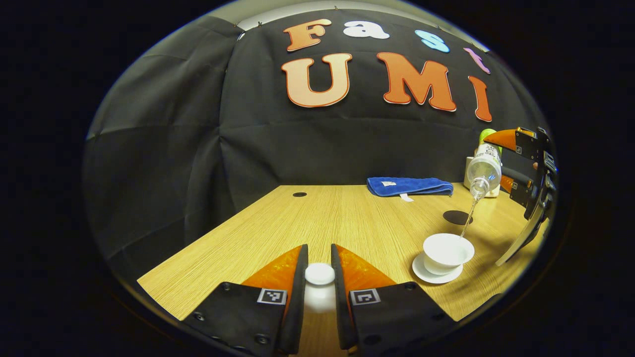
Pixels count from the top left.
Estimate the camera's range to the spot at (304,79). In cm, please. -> 56.4 cm.
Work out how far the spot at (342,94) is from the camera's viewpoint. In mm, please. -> 569 mm.
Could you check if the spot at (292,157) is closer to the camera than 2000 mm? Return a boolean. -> True
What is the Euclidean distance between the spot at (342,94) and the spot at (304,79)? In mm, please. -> 191 mm.
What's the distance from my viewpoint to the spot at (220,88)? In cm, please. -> 52.7 cm.
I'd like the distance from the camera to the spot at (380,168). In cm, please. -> 65.1 cm.
